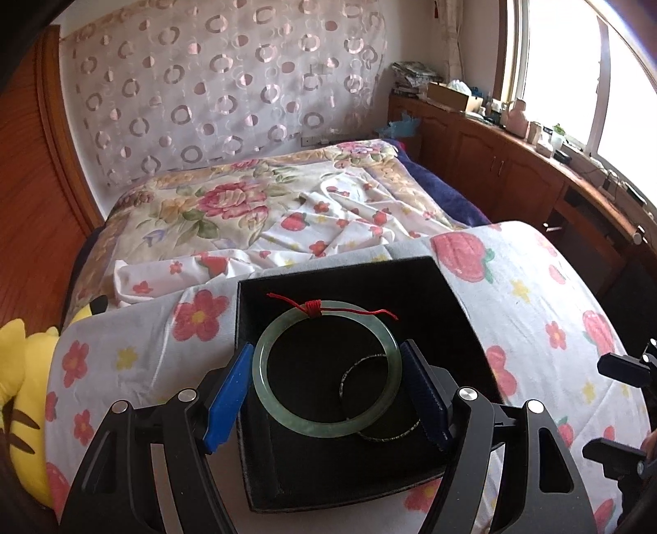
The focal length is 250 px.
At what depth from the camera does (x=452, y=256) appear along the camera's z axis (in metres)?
0.243

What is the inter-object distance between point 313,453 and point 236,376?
80 millimetres

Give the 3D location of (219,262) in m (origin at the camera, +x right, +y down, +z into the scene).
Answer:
(-0.246, -0.039, 0.533)

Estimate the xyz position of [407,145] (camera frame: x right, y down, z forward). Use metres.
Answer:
(0.553, -0.931, 1.516)

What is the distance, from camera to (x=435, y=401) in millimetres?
73

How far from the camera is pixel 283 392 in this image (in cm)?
14.7

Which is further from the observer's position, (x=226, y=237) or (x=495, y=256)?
(x=226, y=237)

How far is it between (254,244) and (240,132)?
4.439 feet

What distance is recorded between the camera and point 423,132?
1.484 m

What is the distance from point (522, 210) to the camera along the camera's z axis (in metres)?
0.991

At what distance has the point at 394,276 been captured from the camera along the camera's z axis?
16.1 cm

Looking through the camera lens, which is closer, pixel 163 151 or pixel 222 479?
pixel 222 479

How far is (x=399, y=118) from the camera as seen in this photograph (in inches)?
64.77

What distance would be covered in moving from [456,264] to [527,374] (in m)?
0.132

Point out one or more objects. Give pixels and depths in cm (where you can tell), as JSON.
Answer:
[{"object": "pale green jade bangle", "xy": [326, 367]}, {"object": "thinner dark bangle", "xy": [371, 401]}, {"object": "open black box", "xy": [451, 296], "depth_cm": 13.9}, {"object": "flower-and-strawberry quilt", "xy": [534, 296], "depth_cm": 20.7}, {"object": "red cord", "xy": [313, 308]}]

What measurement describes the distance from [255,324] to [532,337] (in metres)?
0.241

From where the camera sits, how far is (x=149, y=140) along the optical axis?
1244mm

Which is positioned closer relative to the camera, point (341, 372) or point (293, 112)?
point (341, 372)
